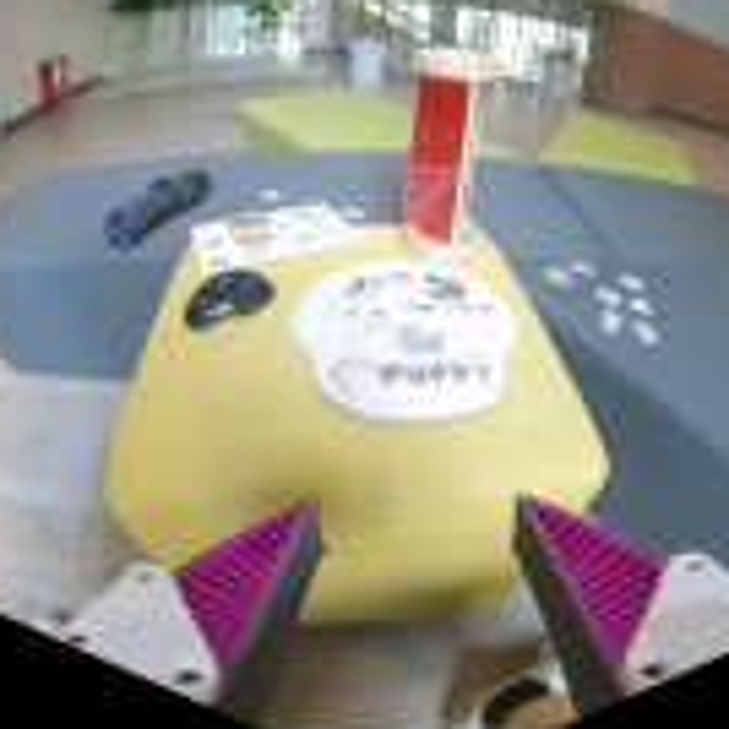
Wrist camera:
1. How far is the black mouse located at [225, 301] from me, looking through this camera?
The depth is 18.5 inches.
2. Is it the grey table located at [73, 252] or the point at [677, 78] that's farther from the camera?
The point at [677, 78].
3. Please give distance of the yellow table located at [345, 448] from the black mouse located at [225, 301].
I get 8.1 inches.
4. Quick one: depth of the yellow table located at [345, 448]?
The camera is 14.5 inches from the yellow table located at [345, 448].
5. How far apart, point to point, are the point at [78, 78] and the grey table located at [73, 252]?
I'd say 211.7 inches.
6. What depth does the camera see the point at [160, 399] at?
About 15.7 inches.
